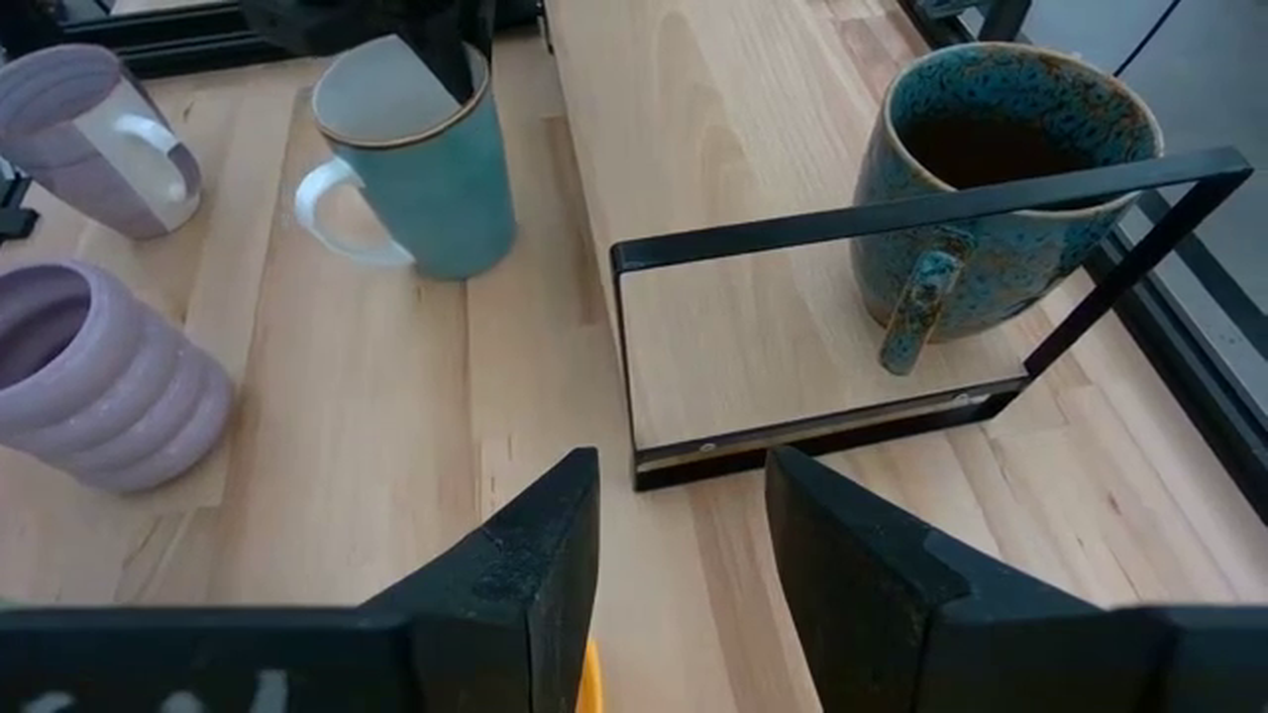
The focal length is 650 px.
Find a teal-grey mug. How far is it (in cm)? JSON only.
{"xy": [417, 145], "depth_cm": 32.0}
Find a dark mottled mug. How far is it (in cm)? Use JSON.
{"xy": [1001, 111], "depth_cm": 28.2}
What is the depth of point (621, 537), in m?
0.329
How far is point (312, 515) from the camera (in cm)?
34.3
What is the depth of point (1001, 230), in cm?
22.3
